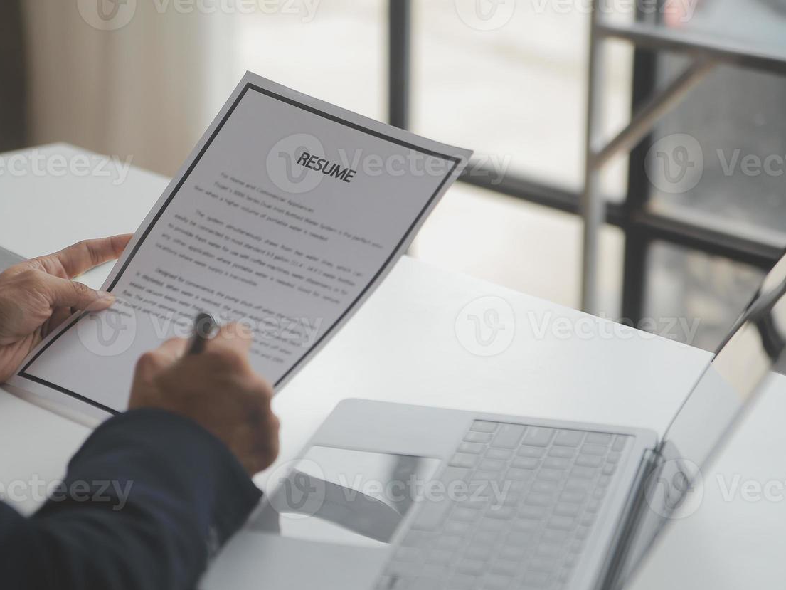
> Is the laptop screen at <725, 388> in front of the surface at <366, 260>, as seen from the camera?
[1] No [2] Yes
[2]
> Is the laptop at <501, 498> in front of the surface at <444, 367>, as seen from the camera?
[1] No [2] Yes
[2]
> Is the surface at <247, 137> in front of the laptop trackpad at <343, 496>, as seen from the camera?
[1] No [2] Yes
[1]
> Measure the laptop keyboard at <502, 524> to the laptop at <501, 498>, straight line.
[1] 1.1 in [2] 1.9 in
[1]
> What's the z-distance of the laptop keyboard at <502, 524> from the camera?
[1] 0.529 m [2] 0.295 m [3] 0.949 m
[3]
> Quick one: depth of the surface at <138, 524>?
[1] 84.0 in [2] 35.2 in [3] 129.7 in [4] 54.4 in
[2]
